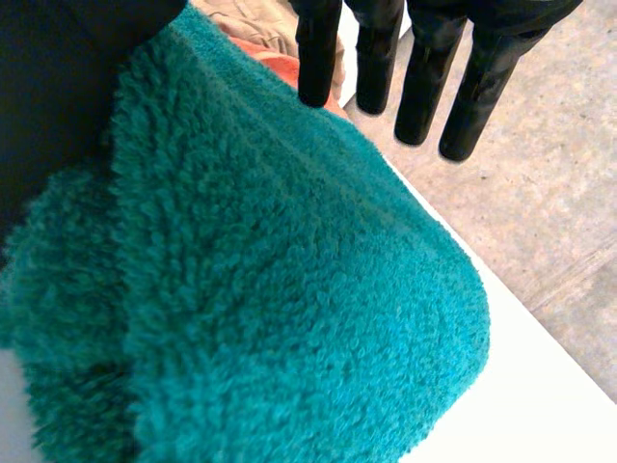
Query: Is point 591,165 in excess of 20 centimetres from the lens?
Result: Yep.
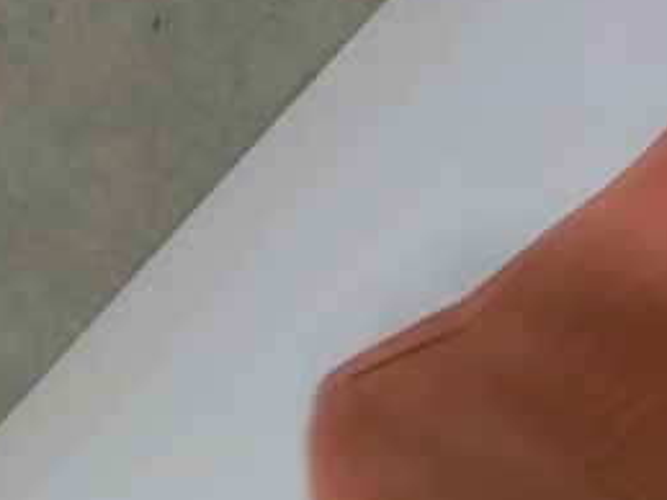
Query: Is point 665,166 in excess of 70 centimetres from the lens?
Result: Nope.
